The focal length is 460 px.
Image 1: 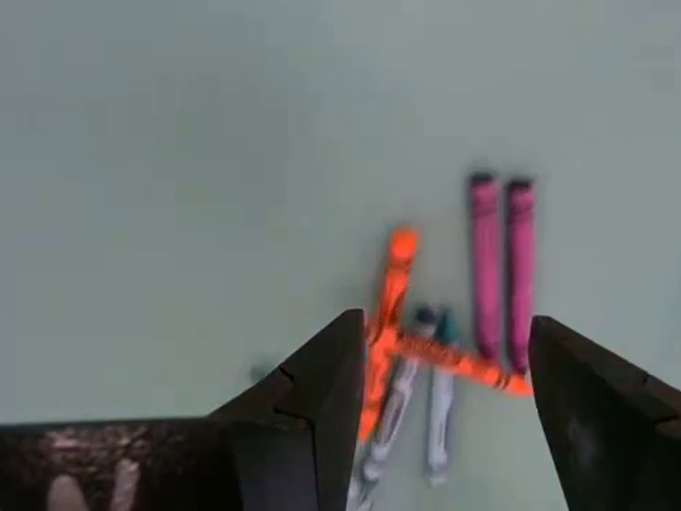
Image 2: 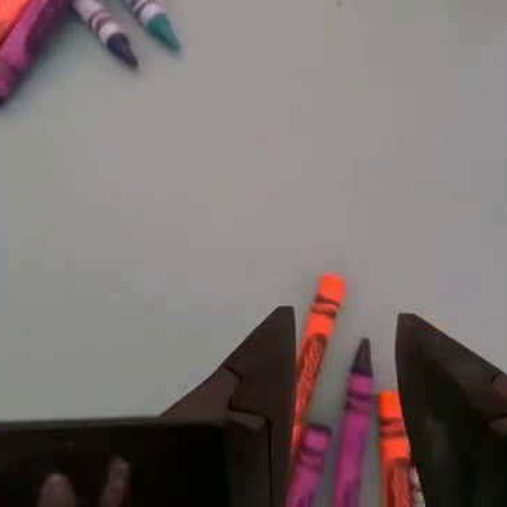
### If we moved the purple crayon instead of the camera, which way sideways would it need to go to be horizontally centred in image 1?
left

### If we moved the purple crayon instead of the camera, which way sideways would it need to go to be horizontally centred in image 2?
left

